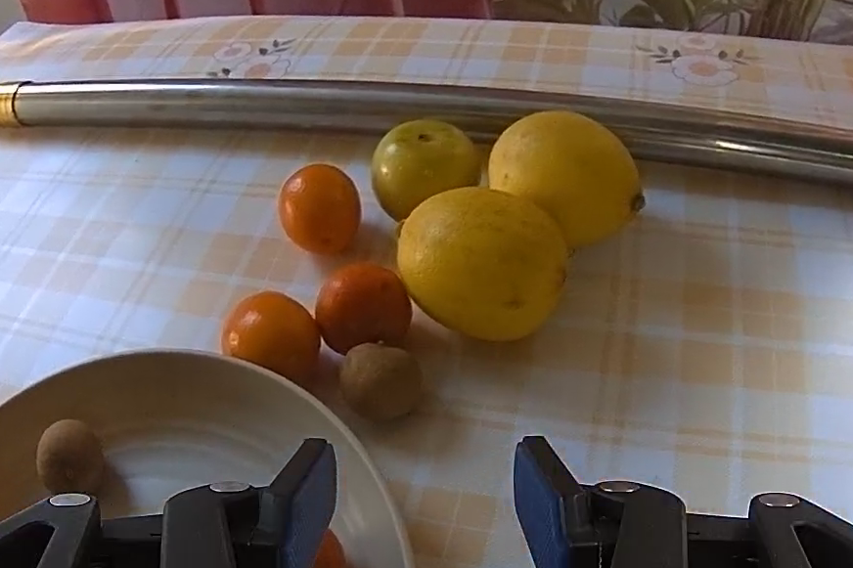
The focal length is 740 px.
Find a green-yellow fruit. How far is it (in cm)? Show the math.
Position in the image: (426, 169)
Opposite edges: (372, 185), (470, 139)
Size in the image = sqrt((470 - 372)^2 + (185 - 139)^2) = 108 px
Real size: about 4.6 cm
Depth = focal length * real size / size in the image = 740 * 4.6 / 108 = 31.5 cm
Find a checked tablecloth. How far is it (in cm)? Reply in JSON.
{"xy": [801, 343], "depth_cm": 25.8}
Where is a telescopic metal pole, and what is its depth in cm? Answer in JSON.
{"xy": [361, 109], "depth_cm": 36.2}
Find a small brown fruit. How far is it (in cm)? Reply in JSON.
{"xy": [69, 458], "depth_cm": 23.7}
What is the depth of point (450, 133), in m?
0.31
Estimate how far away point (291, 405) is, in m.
0.24
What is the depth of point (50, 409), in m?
0.26
